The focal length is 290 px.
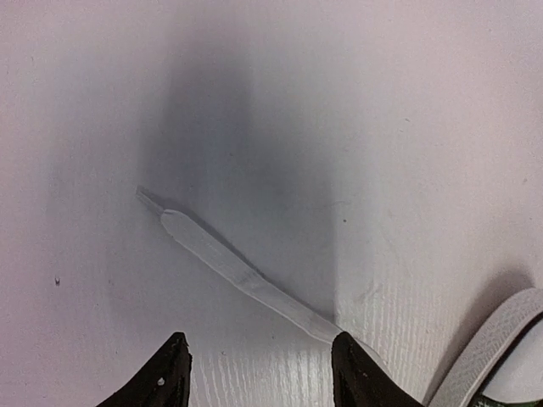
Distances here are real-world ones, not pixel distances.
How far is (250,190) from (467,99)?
0.137 meters

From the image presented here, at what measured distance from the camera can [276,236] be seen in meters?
0.127

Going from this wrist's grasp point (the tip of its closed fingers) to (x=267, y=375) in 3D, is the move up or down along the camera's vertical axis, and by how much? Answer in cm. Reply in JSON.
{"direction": "down", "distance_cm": 3.3}

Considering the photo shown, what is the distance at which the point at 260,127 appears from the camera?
130 mm

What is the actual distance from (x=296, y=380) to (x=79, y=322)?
0.116 metres

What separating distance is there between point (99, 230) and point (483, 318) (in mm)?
215

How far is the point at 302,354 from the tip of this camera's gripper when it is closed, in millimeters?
40

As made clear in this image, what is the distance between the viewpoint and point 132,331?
122mm

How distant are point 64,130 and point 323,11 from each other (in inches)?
6.21

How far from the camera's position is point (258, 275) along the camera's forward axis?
125 millimetres

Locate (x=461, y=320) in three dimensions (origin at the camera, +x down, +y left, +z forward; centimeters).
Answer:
(6.8, -11.0, 12.5)

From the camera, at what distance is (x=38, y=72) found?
0.132m

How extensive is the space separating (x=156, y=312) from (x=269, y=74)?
0.416ft

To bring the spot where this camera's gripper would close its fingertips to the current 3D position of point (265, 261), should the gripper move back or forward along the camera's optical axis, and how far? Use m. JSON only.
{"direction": "forward", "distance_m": 0.032}

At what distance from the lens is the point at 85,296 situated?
123mm

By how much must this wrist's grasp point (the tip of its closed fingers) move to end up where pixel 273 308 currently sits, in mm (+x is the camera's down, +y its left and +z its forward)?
(-2, -4, 31)

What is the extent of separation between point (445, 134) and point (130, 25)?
187mm

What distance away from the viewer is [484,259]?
127 millimetres

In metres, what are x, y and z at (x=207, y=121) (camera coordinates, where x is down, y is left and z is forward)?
(-0.036, 0.027, 0.130)

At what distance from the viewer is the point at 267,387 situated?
0.397 ft

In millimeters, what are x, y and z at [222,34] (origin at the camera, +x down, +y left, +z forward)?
(-86, 22, 134)

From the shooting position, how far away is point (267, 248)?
126 millimetres
